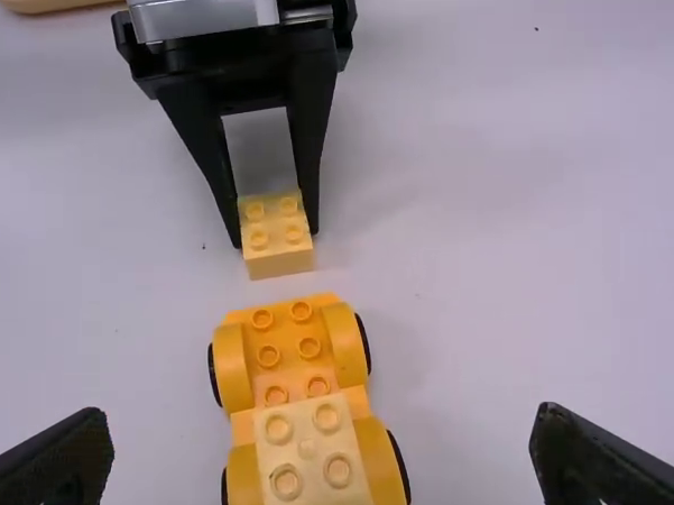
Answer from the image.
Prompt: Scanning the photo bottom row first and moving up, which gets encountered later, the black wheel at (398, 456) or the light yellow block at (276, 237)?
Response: The light yellow block

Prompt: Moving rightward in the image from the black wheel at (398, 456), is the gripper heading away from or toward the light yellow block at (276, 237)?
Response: Away from

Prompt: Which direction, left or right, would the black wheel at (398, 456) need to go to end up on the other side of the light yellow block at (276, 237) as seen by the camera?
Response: Left

